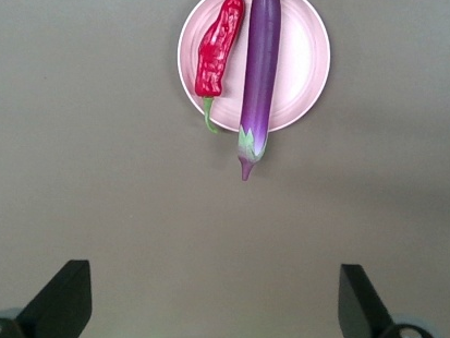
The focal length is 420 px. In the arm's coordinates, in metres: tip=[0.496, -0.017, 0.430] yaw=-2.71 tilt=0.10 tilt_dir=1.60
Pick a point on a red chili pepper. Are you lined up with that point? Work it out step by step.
Red chili pepper: pixel (215, 45)
Spot straight below the gripper: (245, 124)
Offset right in the image ≈ -0.038 m
Offset up in the image ≈ 0.100 m
Image right, in the arm's axes = (cos(yaw), sin(yaw)) = (cos(-2.71), sin(-2.71)) = (-0.908, -0.418)
Image up, in the arm's axes = (-sin(yaw), cos(yaw)) = (0.418, -0.908)
Move = offset right × image right + offset up × image up = -0.038 × (-0.908, -0.418) + 0.100 × (0.418, -0.908) = (0.076, -0.075) m
Goal = tip + move = (0.496, -0.017) + (0.076, -0.075) = (0.572, -0.092) m
Length of the move = √(0.076² + (-0.075)²) = 0.107 m
Lined up (within 0.02 m)? 0.107 ≥ 0.02, so no
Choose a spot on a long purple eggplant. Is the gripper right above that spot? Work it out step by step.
Long purple eggplant: pixel (266, 10)
Spot straight below the gripper: (245, 124)
Offset right in the image ≈ 0.028 m
Offset up in the image ≈ 0.139 m
Image right, in the arm's axes = (cos(yaw), sin(yaw)) = (cos(-2.71), sin(-2.71)) = (-0.908, -0.418)
Image up, in the arm's axes = (-sin(yaw), cos(yaw)) = (0.418, -0.908)
Move = offset right × image right + offset up × image up = 0.028 × (-0.908, -0.418) + 0.139 × (0.418, -0.908) = (0.033, -0.138) m
Goal = tip + move = (0.496, -0.017) + (0.033, -0.138) = (0.529, -0.155) m
Length of the move = √(0.033² + (-0.138)²) = 0.142 m
Lined up (within 0.02 m)? 0.142 ≥ 0.02, so no
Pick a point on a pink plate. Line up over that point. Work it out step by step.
Pink plate: pixel (305, 48)
Spot straight below the gripper: (245, 124)
Offset right in the image ≈ 0.079 m
Offset up in the image ≈ 0.093 m
Image right, in the arm's axes = (cos(yaw), sin(yaw)) = (cos(-2.71), sin(-2.71)) = (-0.908, -0.418)
Image up, in the arm's axes = (-sin(yaw), cos(yaw)) = (0.418, -0.908)
Move = offset right × image right + offset up × image up = 0.079 × (-0.908, -0.418) + 0.093 × (0.418, -0.908) = (-0.033, -0.117) m
Goal = tip + move = (0.496, -0.017) + (-0.033, -0.117) = (0.463, -0.134) m
Length of the move = √((-0.033)² + (-0.117)²) = 0.122 m
Lined up before moving (within 0.02 m)? 0.122 ≥ 0.02, so no
